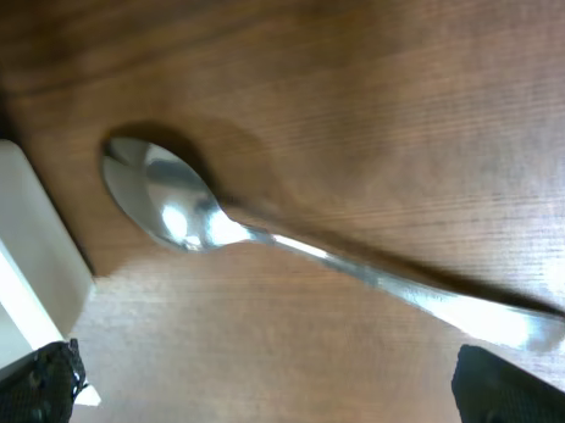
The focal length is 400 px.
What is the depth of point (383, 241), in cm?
14.4
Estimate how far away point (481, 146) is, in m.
0.120
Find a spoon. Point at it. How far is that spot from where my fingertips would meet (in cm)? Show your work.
Where the fingertips would meet: at (261, 363), depth ≈ 9.5 cm
Spoon: at (159, 189), depth ≈ 15.6 cm
Forward = object depth - fingertip depth = 15.6 - 9.5 = 6.1 cm
Right of the fingertips ≈ -4.0 cm
Down from the fingertips ≈ -4.6 cm
Distance = sqrt(forward^2 + right^2 + down^2) = sqrt(6.1^2 + (-4.0)^2 + (-4.6)^2) = 8.6 cm
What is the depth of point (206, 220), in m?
0.155
